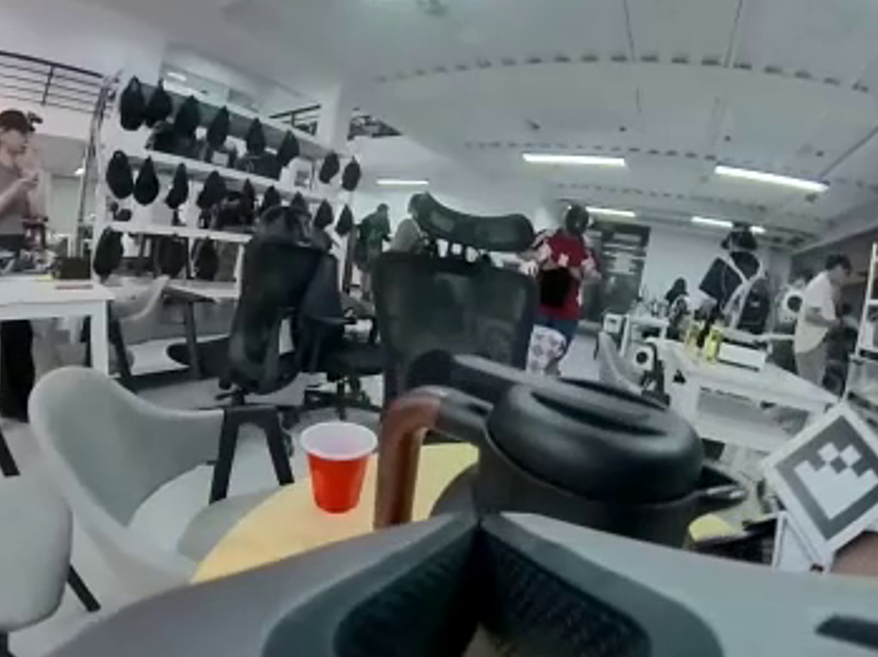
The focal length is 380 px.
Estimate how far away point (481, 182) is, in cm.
527.8
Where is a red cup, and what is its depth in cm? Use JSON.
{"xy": [333, 489], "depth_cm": 35.5}
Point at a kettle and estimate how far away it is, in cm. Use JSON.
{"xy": [589, 454], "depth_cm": 12.3}
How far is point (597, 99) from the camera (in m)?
3.363
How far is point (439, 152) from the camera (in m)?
5.066
